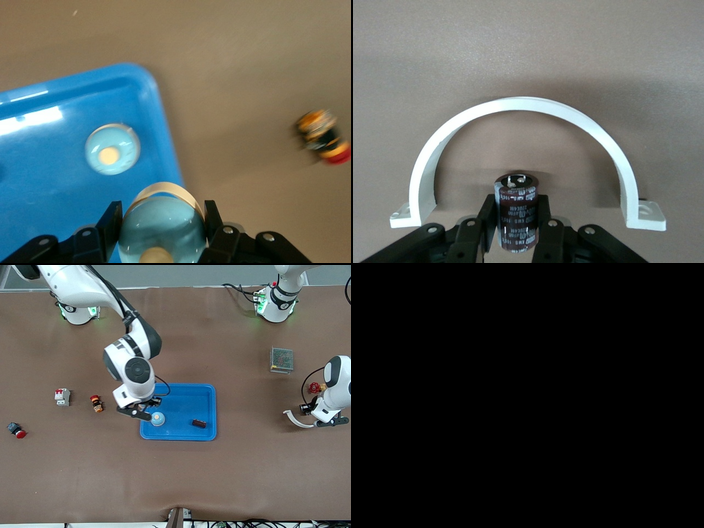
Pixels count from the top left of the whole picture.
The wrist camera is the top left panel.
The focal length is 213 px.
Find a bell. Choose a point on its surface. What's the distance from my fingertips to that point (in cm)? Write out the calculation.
Where the fingertips would meet: at (162, 209), depth ≈ 16.4 cm
Bell: at (162, 229), depth ≈ 12.4 cm
Forward = object depth − fingertip depth = 12.4 − 16.4 = -4.0 cm
Right of the fingertips ≈ 0.3 cm
Down from the fingertips ≈ -0.3 cm
Total distance = √(forward² + right² + down²) = √((-4.0)² + 0.3² + (-0.3)²) = 4.0 cm
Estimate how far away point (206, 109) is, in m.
0.29
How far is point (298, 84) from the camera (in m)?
0.30
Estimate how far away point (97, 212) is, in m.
0.29
